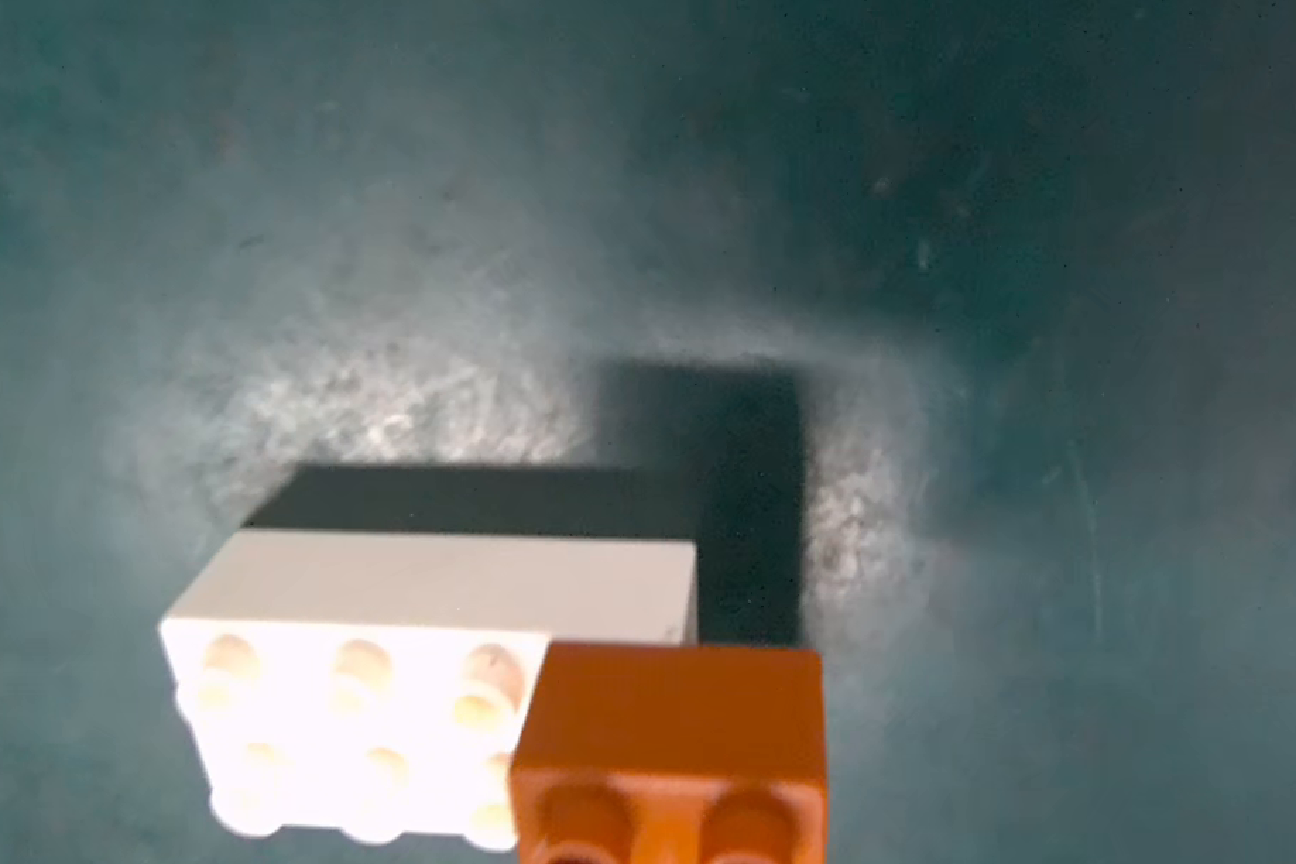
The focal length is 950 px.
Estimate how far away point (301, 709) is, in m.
0.12
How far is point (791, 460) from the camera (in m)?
0.12
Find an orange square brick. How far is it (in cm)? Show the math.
Position in the image: (668, 757)
Opposite edges: (519, 837), (825, 843)
Apparent size = √((825 - 519)² + (843 - 837)²) = 306 px
Physical size ≈ 3.1 cm
Distance = focal length · physical size / apparent size = 950 · 3.1 / 306 = 9.6 cm
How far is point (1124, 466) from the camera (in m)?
0.12
